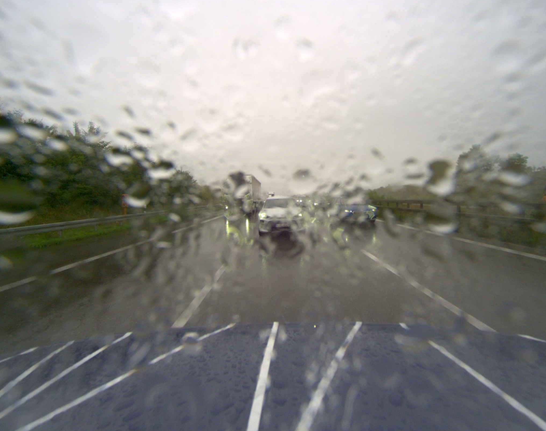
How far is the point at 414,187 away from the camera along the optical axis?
66.6 meters

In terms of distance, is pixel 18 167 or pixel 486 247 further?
pixel 18 167

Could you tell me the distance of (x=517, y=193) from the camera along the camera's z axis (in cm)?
3339

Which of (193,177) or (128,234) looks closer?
(128,234)

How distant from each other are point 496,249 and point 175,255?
9373 mm

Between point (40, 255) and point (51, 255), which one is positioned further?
point (51, 255)

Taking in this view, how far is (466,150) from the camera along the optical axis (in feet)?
221

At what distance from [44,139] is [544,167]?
199 ft

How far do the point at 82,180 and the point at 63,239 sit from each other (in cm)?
723

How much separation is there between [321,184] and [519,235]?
1968cm

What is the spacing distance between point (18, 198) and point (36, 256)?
6.46 meters

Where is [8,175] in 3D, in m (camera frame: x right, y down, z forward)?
(-13.65, -2.09, 12.79)

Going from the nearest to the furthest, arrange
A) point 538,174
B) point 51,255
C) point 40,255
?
point 40,255, point 51,255, point 538,174

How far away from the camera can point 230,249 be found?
8.08 metres

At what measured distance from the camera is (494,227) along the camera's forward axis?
7.98 meters

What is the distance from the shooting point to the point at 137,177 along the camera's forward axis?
22.2 m

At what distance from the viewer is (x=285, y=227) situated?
896 cm

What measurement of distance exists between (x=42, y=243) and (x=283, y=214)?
379 inches

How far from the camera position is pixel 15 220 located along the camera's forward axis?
1234cm

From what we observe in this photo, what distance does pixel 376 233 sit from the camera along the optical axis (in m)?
10.3

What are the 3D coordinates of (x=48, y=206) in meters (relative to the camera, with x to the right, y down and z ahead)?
(-13.26, -0.54, 14.69)

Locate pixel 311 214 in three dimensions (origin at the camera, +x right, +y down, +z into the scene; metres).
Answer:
(3.29, -0.08, 21.04)

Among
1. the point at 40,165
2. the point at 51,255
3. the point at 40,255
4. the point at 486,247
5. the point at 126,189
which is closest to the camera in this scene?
the point at 486,247
